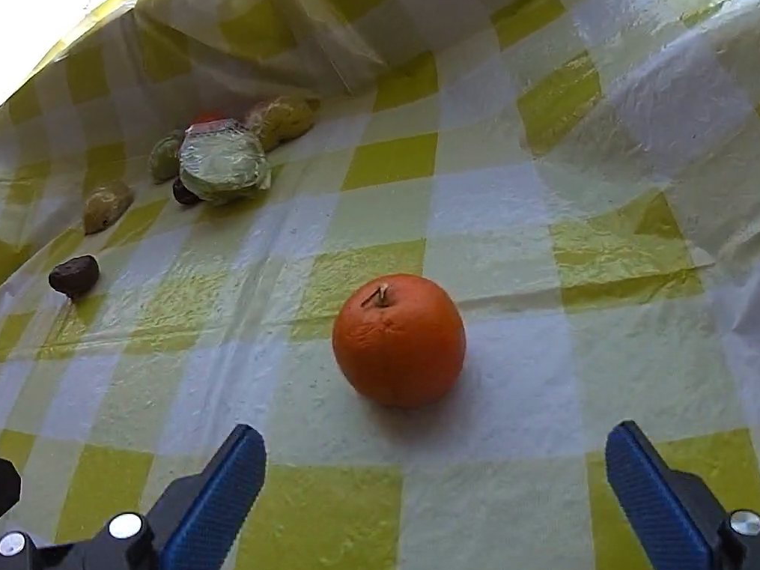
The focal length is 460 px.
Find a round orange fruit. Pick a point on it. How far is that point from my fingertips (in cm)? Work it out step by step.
Where the fingertips would meet: pixel (440, 434), depth ~ 12.9 cm
Round orange fruit: pixel (398, 339), depth ~ 13.6 cm
Forward = object depth - fingertip depth = 13.6 - 12.9 = 0.7 cm
Right of the fingertips ~ -1.2 cm
Down from the fingertips ~ -2.7 cm
Total distance = sqrt(forward**2 + right**2 + down**2) = sqrt(0.7**2 + (-1.2)**2 + (-2.7)**2) = 3.0 cm
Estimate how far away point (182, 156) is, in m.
0.262
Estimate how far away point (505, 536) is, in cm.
12.2
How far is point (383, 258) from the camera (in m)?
0.215
